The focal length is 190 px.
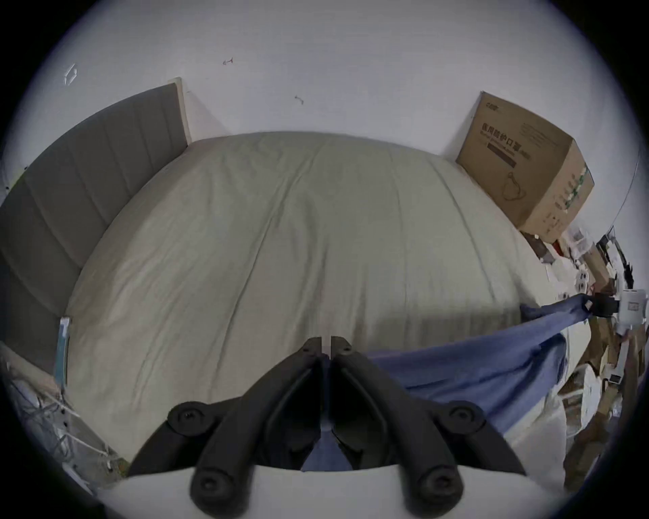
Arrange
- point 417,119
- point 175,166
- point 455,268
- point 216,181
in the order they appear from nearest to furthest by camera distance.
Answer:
1. point 455,268
2. point 216,181
3. point 175,166
4. point 417,119

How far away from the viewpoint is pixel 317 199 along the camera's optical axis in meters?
0.425

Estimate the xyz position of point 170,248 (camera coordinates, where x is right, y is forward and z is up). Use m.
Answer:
(-0.306, 0.303, 0.023)

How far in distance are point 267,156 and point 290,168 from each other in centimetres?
13.3

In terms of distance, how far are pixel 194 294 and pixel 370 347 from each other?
27.6 cm

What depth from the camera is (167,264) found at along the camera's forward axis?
0.923ft

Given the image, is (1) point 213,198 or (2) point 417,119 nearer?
(1) point 213,198

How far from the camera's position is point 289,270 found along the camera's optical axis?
300 mm

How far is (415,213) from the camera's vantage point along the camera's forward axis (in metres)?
0.436

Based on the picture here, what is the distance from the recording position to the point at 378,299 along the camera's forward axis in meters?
0.282

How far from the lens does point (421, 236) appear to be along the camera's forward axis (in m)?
0.385

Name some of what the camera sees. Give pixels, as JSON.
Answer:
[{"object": "grey padded headboard", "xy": [87, 176]}]

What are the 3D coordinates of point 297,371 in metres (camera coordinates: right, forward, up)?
(-0.012, 0.075, -0.049)

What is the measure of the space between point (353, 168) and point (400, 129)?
0.537m

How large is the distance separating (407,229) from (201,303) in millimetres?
416

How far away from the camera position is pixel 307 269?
0.305 meters

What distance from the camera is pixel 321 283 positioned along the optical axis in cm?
29.0

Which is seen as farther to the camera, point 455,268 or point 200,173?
point 200,173
